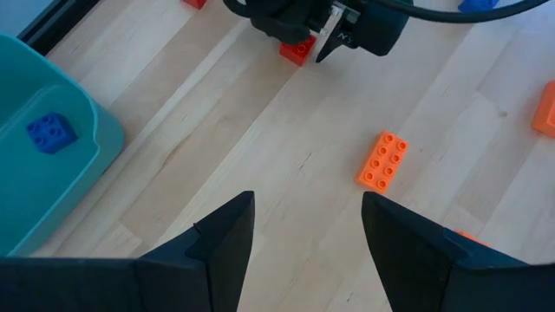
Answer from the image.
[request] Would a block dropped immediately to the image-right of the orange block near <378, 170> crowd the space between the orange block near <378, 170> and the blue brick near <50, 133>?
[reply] No
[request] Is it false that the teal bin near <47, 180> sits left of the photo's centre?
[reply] No
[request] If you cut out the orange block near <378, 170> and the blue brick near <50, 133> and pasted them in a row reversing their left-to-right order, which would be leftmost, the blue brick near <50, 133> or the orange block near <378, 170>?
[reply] The orange block
